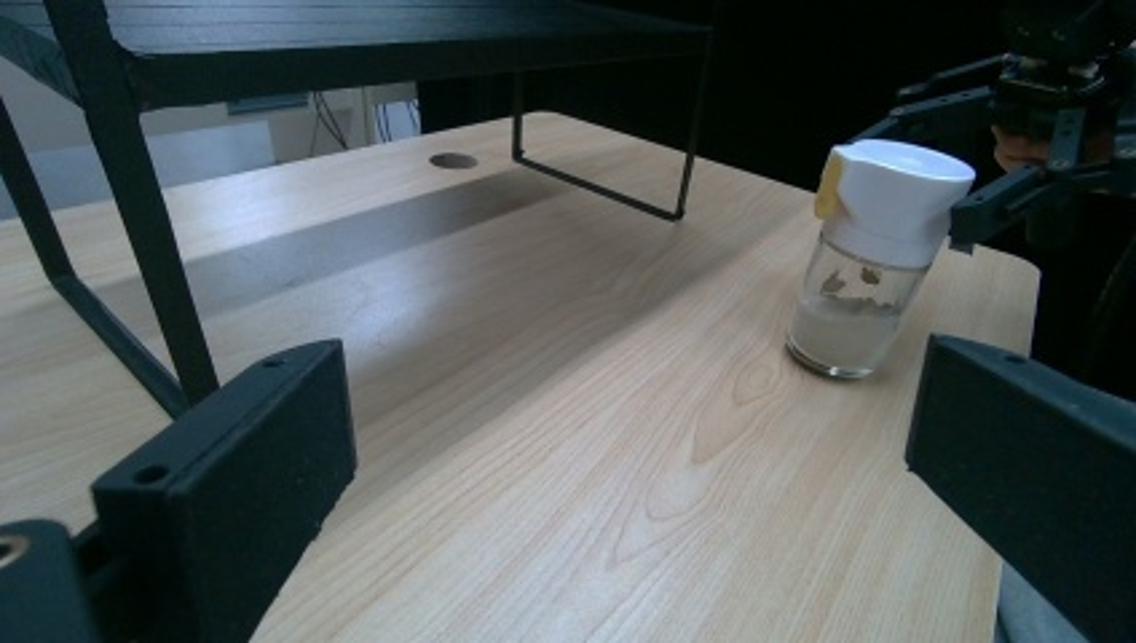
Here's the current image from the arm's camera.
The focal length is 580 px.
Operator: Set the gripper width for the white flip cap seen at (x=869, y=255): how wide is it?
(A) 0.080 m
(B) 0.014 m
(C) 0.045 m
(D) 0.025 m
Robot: (A)
